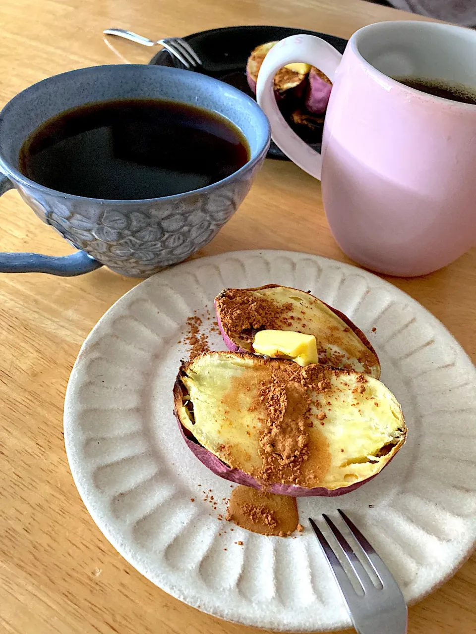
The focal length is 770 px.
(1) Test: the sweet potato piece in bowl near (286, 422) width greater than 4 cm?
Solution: Yep
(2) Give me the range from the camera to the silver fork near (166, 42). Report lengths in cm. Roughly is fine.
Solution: About 53 cm
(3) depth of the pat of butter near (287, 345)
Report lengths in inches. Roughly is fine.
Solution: About 14 in
